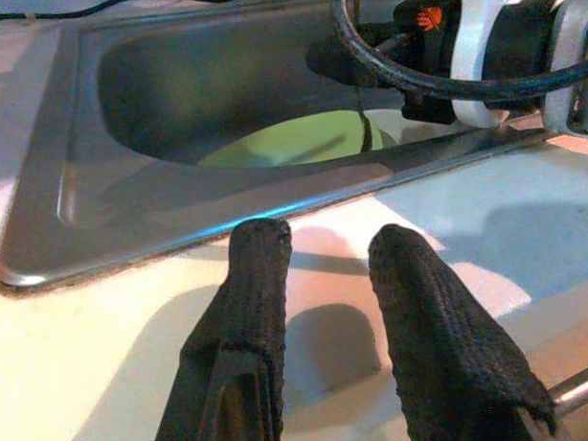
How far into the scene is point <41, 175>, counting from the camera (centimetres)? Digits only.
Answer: 16.6
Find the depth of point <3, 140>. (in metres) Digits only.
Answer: 0.201
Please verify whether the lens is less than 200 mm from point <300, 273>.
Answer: yes
